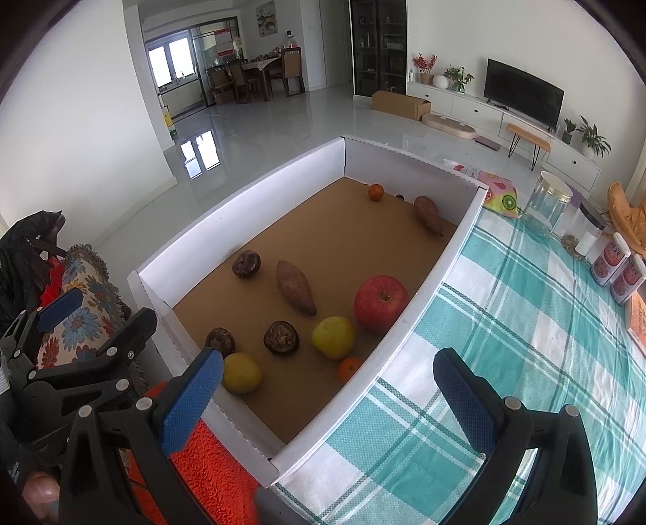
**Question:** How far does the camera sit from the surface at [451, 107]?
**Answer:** 78.4in.

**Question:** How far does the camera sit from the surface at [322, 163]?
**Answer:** 17.7in.

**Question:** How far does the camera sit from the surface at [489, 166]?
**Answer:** 62.0in.

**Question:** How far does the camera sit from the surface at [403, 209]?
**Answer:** 17.4in.

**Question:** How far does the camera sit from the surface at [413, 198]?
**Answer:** 17.3in.

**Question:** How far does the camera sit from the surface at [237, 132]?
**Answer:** 89.8in.

